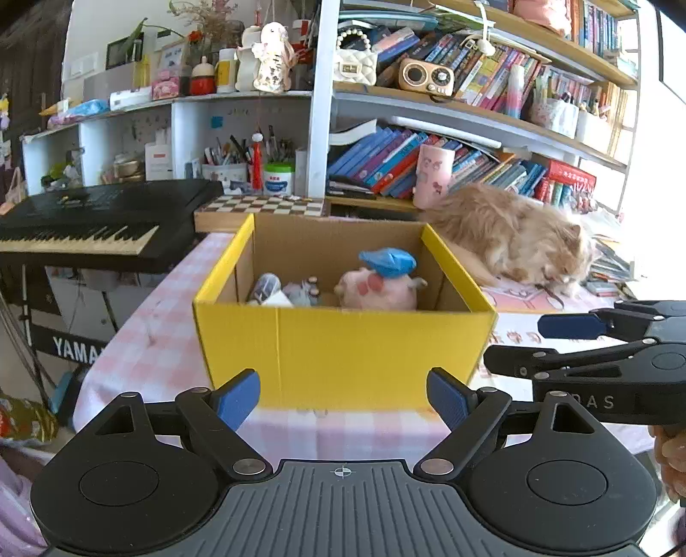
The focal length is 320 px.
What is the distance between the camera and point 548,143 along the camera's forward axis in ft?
2.451

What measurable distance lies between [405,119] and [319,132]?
0.700 feet

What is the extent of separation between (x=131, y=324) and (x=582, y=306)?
76.7 cm

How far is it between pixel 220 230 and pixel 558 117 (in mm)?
866

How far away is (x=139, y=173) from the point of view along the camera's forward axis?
2.719ft

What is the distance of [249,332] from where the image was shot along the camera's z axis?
0.228 m

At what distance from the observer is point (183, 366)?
307 millimetres

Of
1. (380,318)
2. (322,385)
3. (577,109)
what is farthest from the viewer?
(577,109)

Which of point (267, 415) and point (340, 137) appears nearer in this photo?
point (267, 415)

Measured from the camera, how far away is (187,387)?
284 millimetres

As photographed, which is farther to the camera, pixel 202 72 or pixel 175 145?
pixel 175 145

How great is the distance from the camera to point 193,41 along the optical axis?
0.670 metres

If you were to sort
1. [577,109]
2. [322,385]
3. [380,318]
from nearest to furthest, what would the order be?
1. [380,318]
2. [322,385]
3. [577,109]

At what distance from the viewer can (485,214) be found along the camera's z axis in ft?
1.909

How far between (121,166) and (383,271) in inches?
38.90

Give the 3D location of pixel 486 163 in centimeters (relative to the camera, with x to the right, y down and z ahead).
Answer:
(38.9, -36.3, 76.4)

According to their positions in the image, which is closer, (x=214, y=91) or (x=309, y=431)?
(x=309, y=431)

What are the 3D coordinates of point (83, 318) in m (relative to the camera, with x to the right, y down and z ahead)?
(-1.084, 0.096, 1.003)

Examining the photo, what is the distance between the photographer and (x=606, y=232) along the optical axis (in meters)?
0.627

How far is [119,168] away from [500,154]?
1.185 meters

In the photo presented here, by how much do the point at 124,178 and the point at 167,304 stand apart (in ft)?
2.489

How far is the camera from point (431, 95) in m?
0.615

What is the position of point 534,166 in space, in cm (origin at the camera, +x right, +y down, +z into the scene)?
(55.7, -37.8, 76.6)
